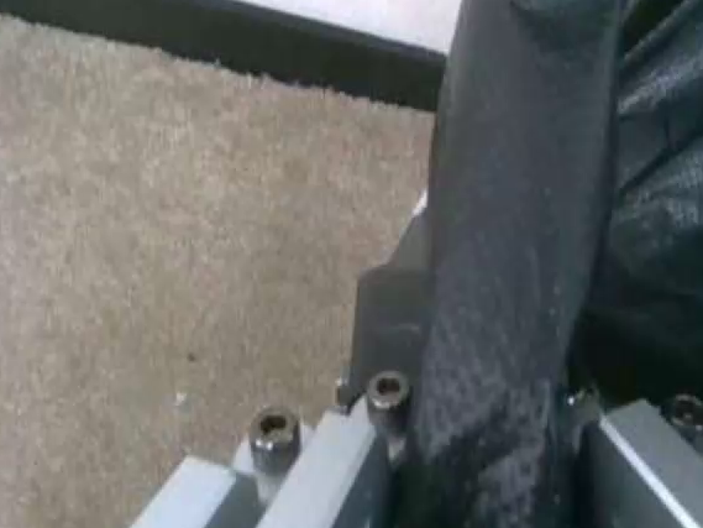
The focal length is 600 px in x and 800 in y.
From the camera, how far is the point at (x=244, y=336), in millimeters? 446 mm
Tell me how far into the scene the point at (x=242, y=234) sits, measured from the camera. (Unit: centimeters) 47.5 cm
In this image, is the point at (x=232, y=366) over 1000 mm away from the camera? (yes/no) no
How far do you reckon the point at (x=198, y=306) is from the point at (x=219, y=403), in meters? 0.057 m
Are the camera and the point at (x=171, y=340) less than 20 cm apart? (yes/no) no
